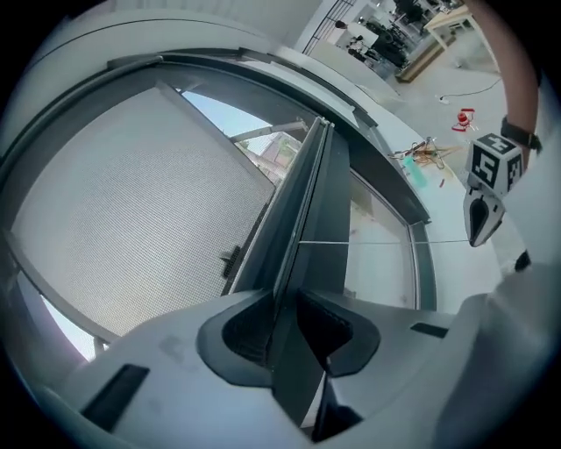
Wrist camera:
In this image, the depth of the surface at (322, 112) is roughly 13.0 inches.
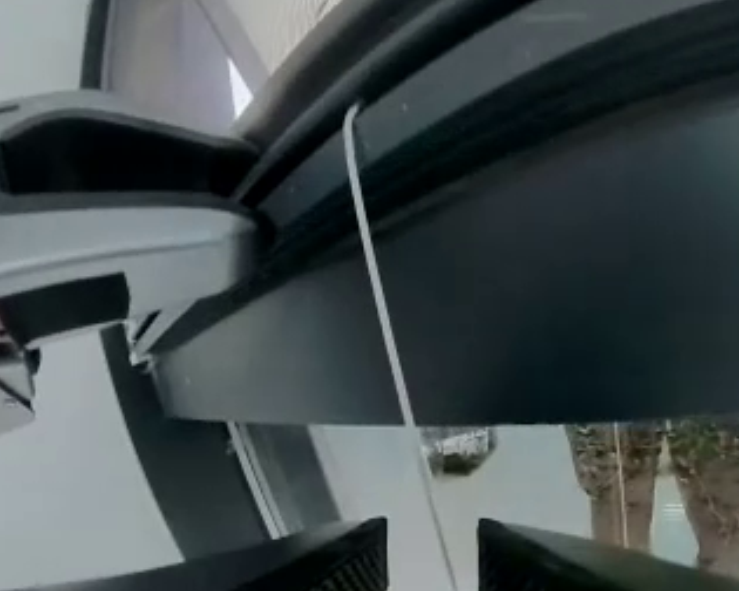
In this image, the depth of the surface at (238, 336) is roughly 7.4 inches.
